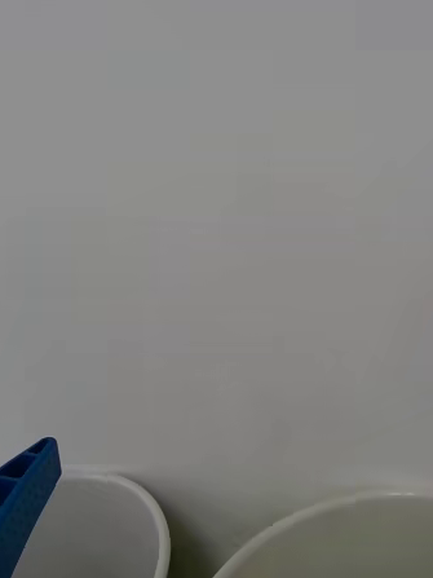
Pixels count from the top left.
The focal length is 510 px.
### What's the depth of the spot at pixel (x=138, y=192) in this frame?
about 28.1 cm

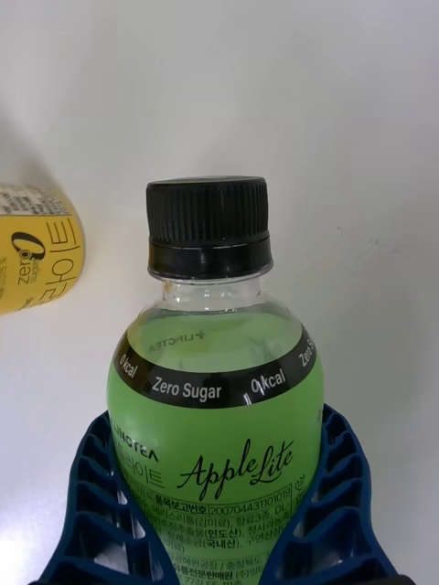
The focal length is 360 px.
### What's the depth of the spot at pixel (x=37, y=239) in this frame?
about 15.9 cm

